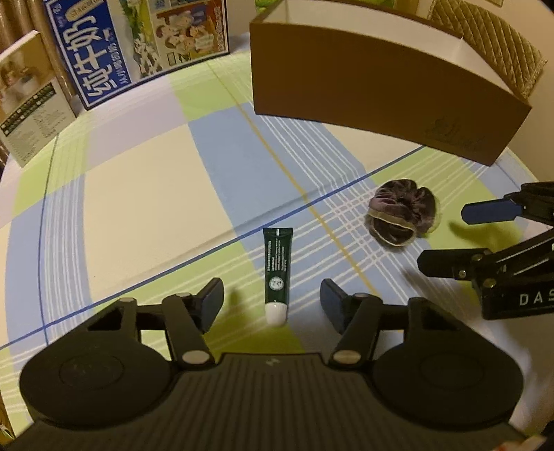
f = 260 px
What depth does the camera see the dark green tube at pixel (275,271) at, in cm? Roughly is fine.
19
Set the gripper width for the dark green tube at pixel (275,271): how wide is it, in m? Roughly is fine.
0.02
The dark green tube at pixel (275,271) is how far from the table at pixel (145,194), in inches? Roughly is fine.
6
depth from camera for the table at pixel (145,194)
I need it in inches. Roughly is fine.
10
